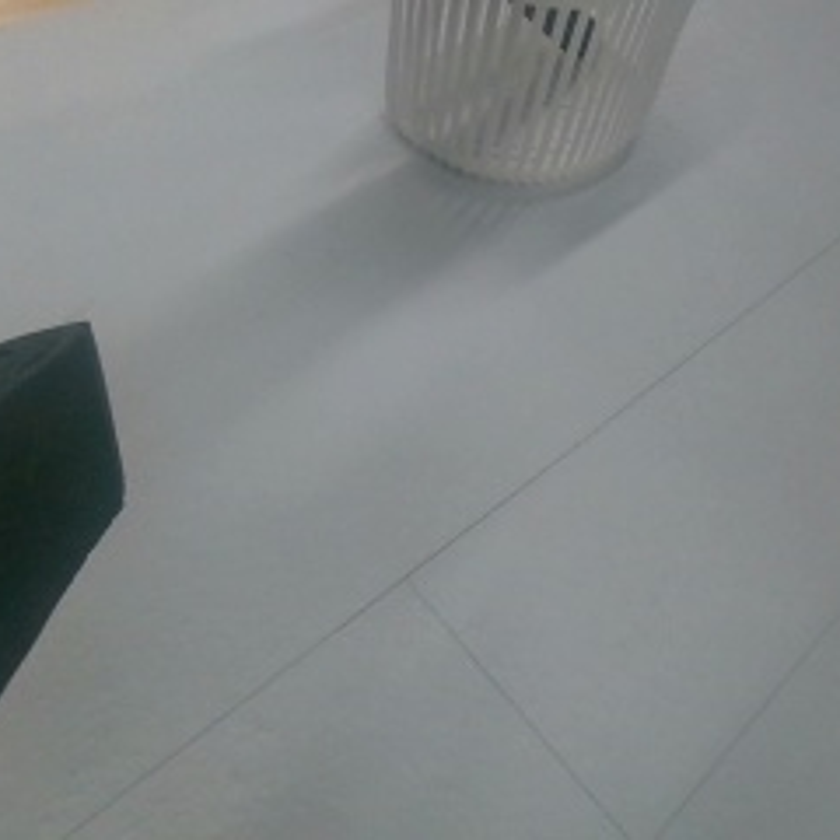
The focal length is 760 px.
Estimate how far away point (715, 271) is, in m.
0.307
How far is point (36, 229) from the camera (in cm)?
26.6
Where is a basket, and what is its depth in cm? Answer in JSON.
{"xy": [540, 89], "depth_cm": 26.9}
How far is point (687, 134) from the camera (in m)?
0.353
